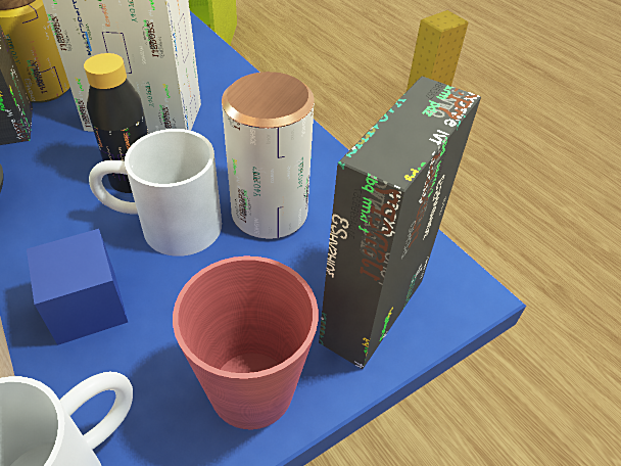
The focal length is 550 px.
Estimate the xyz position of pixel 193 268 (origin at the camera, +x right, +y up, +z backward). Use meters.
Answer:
(-0.094, -0.028, -0.437)

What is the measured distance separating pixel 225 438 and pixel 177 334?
9.7 cm

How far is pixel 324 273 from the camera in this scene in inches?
17.34

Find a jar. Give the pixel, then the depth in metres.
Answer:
[29,37], 0.522 metres

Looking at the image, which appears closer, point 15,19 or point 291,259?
point 291,259

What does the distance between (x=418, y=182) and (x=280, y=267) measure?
0.319ft

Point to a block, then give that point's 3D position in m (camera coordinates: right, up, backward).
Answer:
[76, 286], at (-0.156, -0.036, -0.358)

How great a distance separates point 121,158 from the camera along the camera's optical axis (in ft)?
1.514

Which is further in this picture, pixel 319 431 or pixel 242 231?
pixel 242 231

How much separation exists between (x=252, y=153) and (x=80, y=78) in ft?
0.735

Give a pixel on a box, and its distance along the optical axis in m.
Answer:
(390, 214), 0.274 m

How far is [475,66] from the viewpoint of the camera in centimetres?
221.6

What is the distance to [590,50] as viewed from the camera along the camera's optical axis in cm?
232.5

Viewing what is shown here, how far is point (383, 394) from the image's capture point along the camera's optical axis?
0.374 metres

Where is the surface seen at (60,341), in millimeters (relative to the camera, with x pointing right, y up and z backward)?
(-179, -78, -383)

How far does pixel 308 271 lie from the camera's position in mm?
441

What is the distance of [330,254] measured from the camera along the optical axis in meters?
0.322

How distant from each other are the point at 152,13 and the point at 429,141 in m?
0.286

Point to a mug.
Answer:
(19, 438)

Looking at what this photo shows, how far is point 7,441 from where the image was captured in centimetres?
31.2
